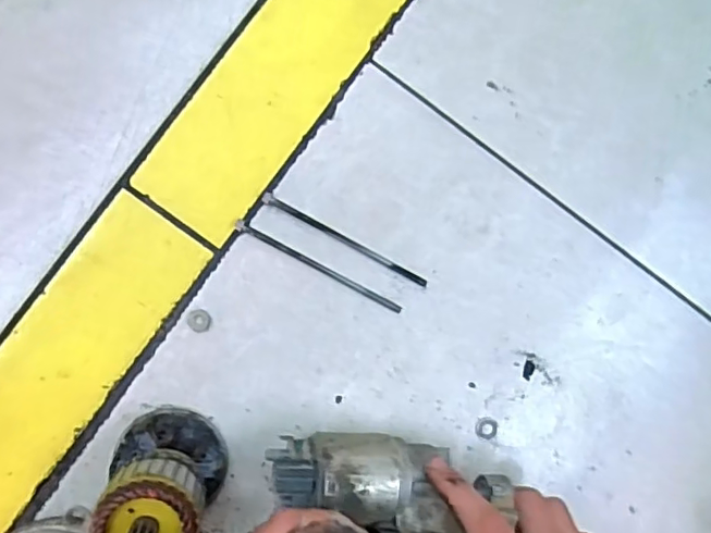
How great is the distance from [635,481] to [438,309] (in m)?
0.180

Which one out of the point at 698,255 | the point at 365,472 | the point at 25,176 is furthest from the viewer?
the point at 698,255

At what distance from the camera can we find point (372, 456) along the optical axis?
0.363m

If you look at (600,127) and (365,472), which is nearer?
(365,472)

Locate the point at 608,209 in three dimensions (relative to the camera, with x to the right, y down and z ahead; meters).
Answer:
(0.172, -0.039, 0.426)

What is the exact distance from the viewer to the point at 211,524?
40.2 cm

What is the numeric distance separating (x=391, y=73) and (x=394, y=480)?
0.259 metres

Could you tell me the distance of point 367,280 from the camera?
16.21 inches

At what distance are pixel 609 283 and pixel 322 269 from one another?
198 mm

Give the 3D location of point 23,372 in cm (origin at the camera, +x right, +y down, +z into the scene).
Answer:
(-21.0, 6.7, 39.4)

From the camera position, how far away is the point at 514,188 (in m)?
0.420

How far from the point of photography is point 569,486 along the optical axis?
16.58 inches

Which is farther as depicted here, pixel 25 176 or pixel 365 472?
pixel 25 176

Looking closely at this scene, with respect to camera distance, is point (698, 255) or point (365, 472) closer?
point (365, 472)

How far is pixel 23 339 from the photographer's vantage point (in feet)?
1.296

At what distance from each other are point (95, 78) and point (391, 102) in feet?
0.628

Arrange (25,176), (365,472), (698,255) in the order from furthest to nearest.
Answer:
(698,255)
(25,176)
(365,472)

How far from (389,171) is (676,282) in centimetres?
21.5

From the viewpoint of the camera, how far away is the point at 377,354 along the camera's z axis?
0.405m

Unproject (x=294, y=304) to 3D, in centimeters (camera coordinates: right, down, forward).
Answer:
(-4.0, 2.5, 40.8)

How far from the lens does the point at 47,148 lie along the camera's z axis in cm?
39.6

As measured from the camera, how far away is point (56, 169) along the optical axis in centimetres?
39.5

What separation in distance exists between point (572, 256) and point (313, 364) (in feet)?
0.627
